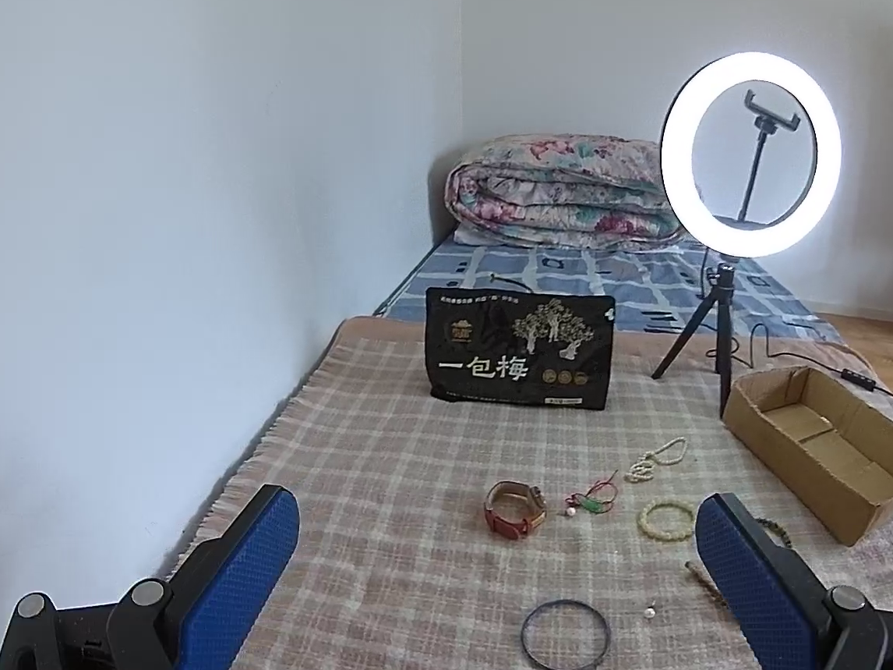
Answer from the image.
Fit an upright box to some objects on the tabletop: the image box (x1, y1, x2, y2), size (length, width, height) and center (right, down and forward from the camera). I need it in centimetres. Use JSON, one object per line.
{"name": "red watch", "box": [484, 481, 546, 541], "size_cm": [6.4, 5.2, 1.8], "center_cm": [6.4, 16.9, 43.5]}

